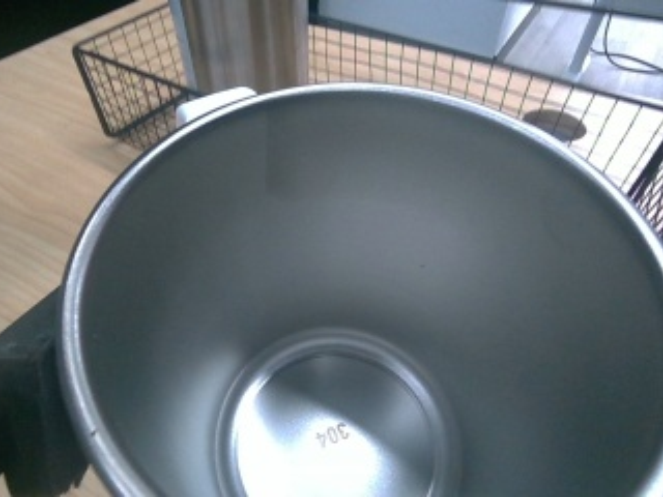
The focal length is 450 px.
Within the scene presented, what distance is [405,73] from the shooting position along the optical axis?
0.46m

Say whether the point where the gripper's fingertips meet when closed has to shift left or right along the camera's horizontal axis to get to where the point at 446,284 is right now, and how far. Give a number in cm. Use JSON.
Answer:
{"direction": "right", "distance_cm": 2.5}

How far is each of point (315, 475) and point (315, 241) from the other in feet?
0.18

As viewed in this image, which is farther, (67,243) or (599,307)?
(67,243)

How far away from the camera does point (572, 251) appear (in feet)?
0.28

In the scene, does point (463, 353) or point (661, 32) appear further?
point (661, 32)

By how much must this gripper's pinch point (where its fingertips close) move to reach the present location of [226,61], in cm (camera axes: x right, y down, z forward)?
(-6.7, -12.2, 16.2)

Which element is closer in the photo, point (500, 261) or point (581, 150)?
point (500, 261)

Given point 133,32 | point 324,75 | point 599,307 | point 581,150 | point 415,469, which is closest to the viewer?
point 599,307

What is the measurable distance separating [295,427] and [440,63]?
443 millimetres

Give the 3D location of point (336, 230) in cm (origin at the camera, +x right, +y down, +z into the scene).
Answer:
(0.1, -0.4, 11.2)

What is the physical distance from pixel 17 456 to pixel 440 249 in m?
0.09

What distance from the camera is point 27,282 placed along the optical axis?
0.27 metres

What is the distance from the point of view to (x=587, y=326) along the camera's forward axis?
0.272 feet

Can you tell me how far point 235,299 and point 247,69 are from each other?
0.711ft

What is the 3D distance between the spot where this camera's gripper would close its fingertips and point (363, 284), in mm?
11

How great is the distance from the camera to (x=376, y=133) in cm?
9.6

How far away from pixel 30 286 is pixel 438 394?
261mm

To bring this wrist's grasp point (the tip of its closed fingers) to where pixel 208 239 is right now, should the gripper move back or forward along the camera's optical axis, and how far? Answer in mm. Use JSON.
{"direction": "back", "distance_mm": 17}

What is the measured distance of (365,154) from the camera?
9.9 cm

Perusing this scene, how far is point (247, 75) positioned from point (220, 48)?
0.02 meters

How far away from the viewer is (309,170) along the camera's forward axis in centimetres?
10.0

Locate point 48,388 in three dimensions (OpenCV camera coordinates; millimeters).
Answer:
(-40, 20, 61)

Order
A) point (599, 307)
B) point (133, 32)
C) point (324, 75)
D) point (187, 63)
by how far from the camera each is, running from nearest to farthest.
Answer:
point (599, 307)
point (187, 63)
point (324, 75)
point (133, 32)

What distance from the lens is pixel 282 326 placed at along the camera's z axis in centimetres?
12.5

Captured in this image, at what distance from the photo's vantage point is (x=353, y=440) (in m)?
0.11

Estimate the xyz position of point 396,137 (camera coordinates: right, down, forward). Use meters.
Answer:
(0.014, -0.024, 0.096)
